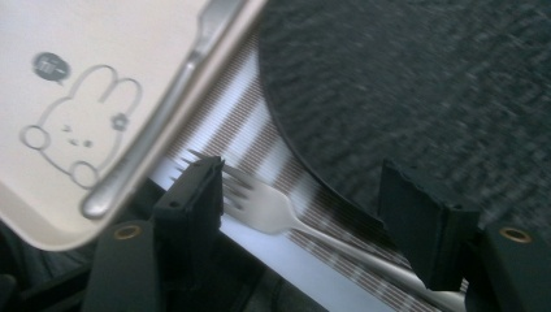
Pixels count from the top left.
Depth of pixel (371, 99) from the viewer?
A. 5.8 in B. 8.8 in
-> A. 5.8 in
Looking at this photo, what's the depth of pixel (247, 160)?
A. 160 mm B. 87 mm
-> A. 160 mm
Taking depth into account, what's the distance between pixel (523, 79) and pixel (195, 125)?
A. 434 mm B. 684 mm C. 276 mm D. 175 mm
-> D. 175 mm
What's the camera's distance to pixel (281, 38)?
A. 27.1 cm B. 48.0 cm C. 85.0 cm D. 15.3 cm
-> D. 15.3 cm
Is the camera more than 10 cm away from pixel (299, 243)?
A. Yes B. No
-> A. Yes
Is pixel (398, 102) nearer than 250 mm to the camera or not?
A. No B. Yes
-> B. Yes
